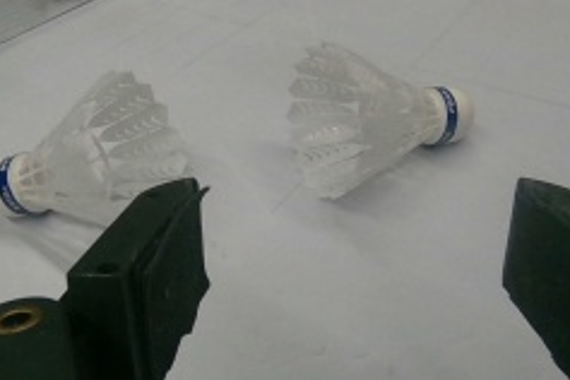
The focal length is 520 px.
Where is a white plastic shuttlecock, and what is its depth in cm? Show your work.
Location: (361, 116)
Opposite edges: (342, 49), (395, 159)
Size in pixels = √((395 - 342)² + (159 - 49)²) = 122 px
Real size ≈ 4.8 cm
Distance = focal length × real size / size in pixels = 520 × 4.8 / 122 = 20.5 cm
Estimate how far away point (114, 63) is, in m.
0.317
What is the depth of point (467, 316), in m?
0.176
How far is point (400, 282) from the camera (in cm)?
18.8
